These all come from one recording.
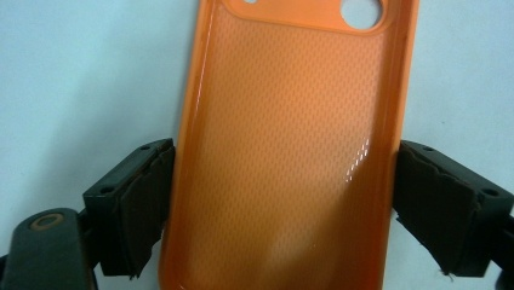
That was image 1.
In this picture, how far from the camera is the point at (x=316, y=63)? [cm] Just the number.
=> 9.1
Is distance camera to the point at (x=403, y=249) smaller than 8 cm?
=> nope
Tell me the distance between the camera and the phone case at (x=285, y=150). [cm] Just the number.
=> 9.0
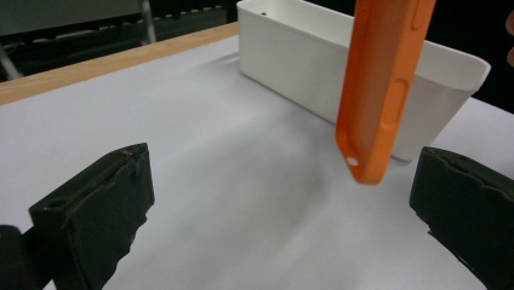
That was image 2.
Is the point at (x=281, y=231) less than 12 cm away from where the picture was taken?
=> nope
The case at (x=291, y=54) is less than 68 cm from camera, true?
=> yep
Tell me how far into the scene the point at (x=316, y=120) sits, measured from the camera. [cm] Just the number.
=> 32.5
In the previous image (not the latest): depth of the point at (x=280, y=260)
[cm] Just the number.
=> 8.8
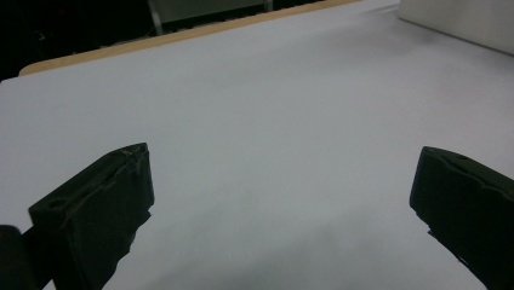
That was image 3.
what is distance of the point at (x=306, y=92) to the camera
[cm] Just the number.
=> 28.5
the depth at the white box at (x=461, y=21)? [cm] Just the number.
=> 35.7
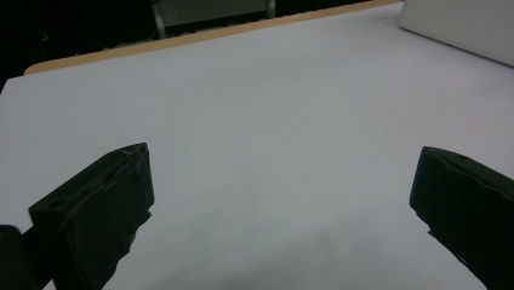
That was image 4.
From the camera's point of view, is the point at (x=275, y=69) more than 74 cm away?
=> nope
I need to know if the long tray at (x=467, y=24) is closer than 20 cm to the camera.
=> nope
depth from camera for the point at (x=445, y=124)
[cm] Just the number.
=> 25.2
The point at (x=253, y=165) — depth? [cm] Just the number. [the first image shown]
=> 9.0
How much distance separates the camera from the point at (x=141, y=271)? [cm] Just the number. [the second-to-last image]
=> 15.3
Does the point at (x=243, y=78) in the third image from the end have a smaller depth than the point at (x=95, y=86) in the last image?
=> nope
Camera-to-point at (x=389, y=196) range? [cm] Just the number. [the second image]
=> 24.9
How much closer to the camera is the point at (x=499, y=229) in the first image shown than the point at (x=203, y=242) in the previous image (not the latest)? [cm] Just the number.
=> 10.8
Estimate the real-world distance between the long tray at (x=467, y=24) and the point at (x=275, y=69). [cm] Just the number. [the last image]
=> 27.1
